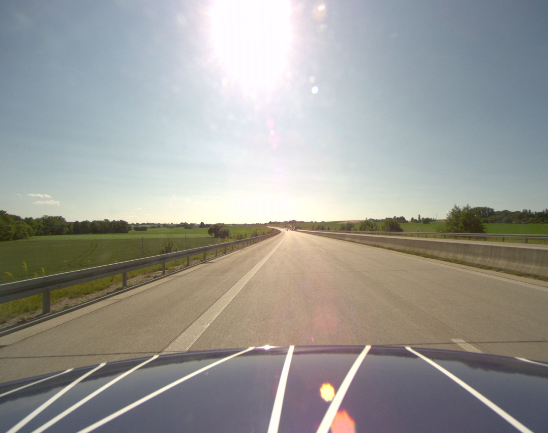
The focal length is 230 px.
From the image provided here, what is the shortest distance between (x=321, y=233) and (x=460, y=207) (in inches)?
1065

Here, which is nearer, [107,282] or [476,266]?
[107,282]

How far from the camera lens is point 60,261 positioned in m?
52.5

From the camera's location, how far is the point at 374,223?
6771 centimetres

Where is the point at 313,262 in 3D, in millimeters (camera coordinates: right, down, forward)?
(1971, 2281, 10869)

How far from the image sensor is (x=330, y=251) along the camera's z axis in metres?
16.0

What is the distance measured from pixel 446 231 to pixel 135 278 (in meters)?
39.1

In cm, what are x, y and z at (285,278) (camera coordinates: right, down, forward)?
(41, 214, 768)

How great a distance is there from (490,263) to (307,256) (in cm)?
823

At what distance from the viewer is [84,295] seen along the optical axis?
616 cm

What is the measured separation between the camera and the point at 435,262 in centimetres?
939

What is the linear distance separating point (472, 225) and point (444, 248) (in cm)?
2709

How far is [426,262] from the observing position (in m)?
9.46

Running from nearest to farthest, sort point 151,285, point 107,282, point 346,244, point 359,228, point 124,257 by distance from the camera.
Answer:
point 107,282 < point 151,285 < point 346,244 < point 124,257 < point 359,228

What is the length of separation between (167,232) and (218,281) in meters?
18.5

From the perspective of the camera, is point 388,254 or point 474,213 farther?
point 474,213

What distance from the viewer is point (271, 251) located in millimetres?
17611

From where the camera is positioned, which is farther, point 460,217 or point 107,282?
point 460,217

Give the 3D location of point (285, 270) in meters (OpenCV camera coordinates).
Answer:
(0.49, 2.22, 9.03)

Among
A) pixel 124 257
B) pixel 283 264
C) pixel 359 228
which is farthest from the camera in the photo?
pixel 359 228

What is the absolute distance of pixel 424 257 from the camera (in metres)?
10.4

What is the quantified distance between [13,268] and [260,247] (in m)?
52.4

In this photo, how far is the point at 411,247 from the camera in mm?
12422
